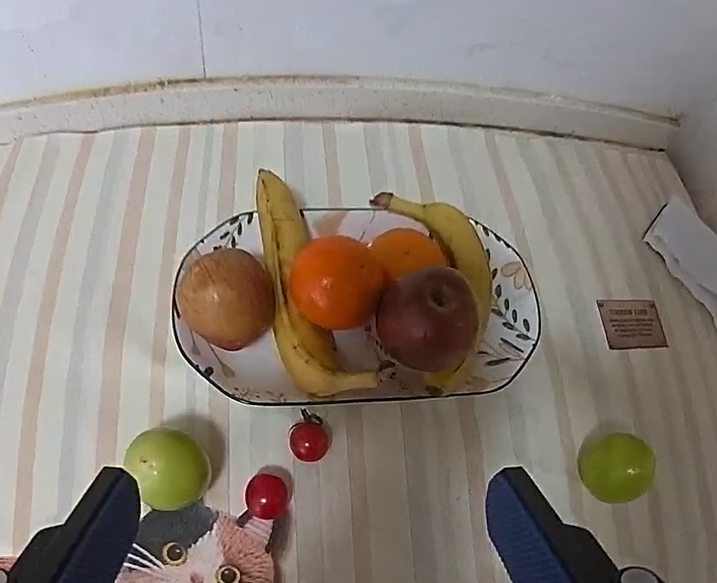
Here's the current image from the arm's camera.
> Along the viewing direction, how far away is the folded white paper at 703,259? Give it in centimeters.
Approx. 48.0 cm.
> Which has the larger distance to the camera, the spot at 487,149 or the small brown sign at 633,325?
The spot at 487,149.
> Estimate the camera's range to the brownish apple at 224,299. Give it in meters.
Approx. 0.325 m.
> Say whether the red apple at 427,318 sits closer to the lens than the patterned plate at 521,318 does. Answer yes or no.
Yes.
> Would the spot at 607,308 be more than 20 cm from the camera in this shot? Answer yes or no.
Yes.
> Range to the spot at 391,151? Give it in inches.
Approx. 19.8 in.
